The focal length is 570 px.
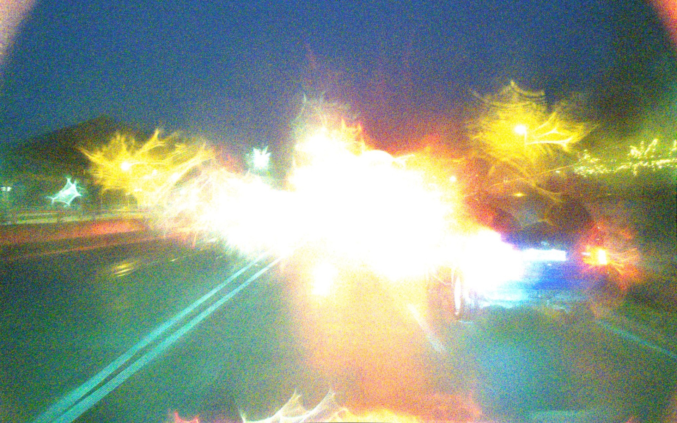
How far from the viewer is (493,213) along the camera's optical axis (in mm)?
6872

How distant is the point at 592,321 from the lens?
6616 mm

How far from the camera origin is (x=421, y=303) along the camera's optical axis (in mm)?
9288

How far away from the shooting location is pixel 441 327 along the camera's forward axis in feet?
24.3

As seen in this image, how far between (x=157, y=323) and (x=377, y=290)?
4.55 metres

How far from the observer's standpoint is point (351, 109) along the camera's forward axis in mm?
72792

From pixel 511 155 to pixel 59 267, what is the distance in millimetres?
10915

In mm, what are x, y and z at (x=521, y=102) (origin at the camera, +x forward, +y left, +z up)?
(6665, -2078, 1185)

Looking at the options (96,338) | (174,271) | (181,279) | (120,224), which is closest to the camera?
(96,338)

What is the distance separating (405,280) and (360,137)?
61743mm

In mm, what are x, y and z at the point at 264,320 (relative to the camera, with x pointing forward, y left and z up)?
(7610, 1068, -1432)

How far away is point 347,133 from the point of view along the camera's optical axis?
73108 mm

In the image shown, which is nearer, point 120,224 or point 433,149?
point 120,224

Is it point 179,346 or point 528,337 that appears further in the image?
point 528,337

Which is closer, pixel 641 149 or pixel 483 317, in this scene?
pixel 483 317

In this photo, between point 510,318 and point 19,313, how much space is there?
652 centimetres

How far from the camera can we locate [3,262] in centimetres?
1396

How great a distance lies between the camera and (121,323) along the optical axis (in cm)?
737

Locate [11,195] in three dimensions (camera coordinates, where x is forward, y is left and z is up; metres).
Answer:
(40.74, 23.83, 0.83)

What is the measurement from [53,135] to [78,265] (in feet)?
102

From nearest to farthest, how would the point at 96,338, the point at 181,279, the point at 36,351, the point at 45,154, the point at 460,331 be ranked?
the point at 36,351
the point at 96,338
the point at 460,331
the point at 181,279
the point at 45,154

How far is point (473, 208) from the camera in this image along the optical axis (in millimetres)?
7545

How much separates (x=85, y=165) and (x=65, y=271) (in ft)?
155
